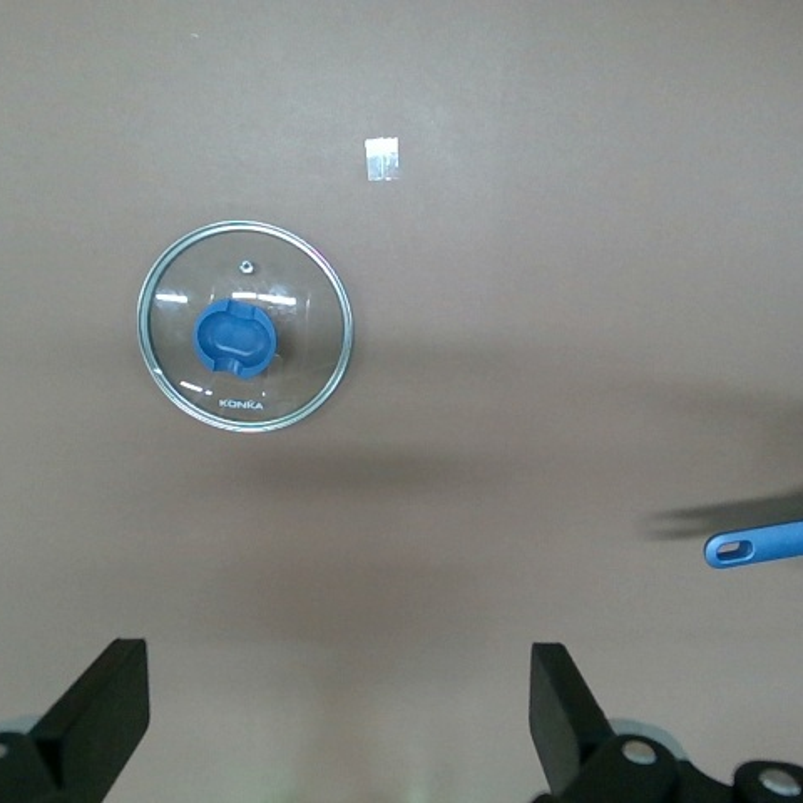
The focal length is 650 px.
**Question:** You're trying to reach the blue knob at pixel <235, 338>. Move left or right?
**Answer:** left

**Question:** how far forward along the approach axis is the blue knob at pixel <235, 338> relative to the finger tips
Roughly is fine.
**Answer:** 32cm

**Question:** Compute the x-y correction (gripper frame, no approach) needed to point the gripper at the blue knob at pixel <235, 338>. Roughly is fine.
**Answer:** left by 10cm / up by 9cm

